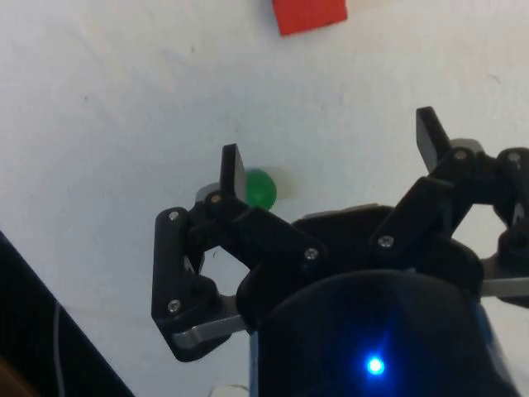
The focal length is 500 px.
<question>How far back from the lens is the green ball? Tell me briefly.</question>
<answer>Estimated at 480 millimeters.</answer>
